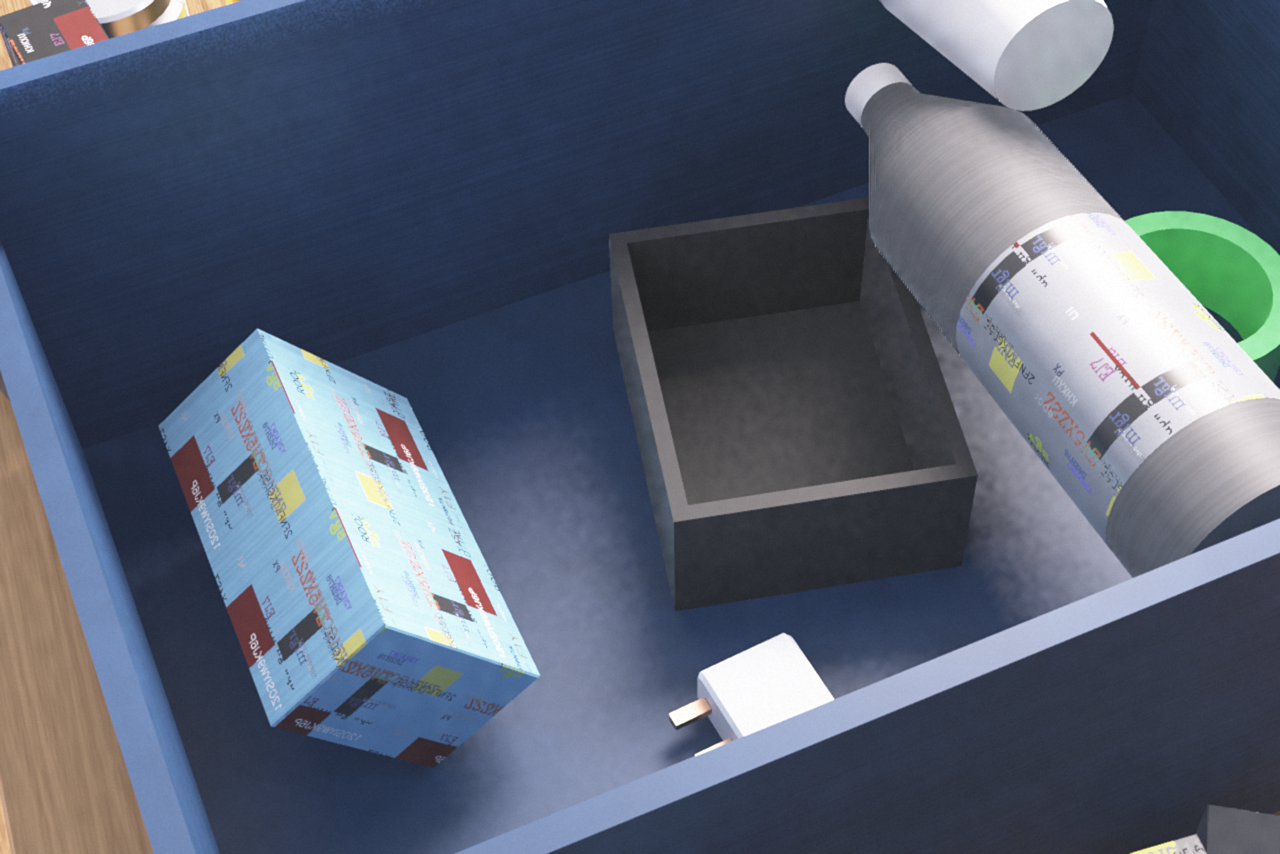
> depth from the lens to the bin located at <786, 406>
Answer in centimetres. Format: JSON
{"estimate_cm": 94.5}
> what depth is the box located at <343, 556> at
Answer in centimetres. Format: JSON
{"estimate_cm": 76.5}
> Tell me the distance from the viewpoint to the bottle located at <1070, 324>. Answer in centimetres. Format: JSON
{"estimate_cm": 77.9}
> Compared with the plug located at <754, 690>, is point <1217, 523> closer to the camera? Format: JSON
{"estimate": true}
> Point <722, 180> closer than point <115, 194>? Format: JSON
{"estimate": false}
